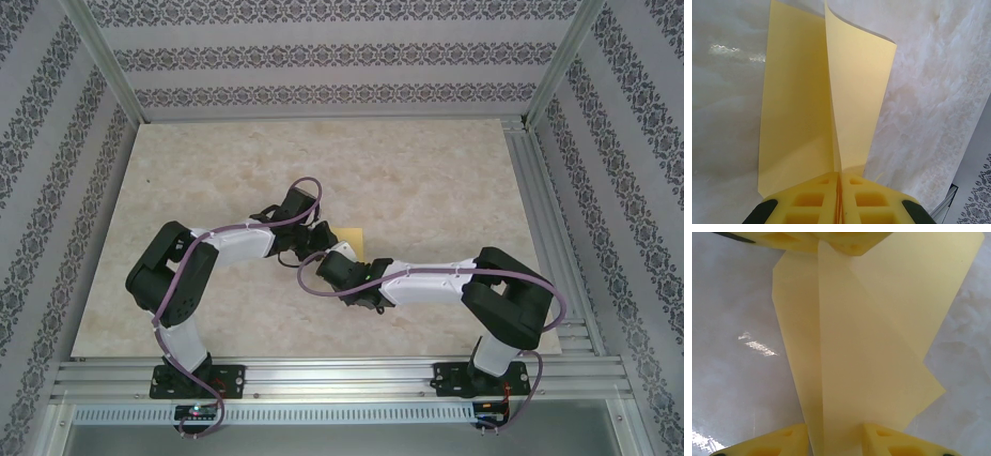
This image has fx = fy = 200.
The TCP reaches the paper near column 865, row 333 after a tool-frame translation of 16mm right, 36mm up and 36mm forward.
